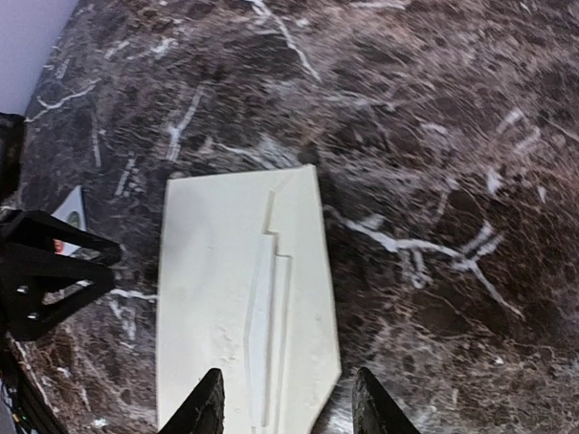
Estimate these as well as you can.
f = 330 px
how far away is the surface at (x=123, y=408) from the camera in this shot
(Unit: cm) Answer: About 23.9cm
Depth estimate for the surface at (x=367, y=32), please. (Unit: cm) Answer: About 20.6cm
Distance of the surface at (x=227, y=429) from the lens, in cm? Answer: About 19.5cm
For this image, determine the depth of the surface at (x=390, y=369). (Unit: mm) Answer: About 166mm
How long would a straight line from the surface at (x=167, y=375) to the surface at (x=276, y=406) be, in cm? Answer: About 9.2cm
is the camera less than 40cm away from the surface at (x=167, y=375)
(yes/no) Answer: Yes
